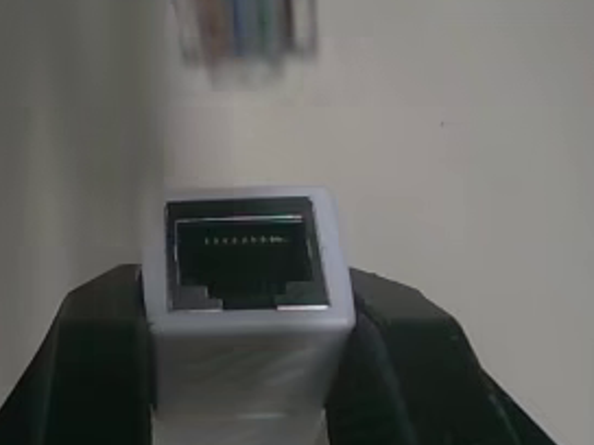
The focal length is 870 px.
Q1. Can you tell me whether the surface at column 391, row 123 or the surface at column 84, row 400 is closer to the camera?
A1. surface at column 84, row 400

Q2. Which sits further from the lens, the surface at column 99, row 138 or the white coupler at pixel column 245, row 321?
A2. surface at column 99, row 138

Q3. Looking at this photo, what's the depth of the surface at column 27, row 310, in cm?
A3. 11.2

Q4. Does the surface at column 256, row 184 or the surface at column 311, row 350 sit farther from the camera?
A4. surface at column 256, row 184

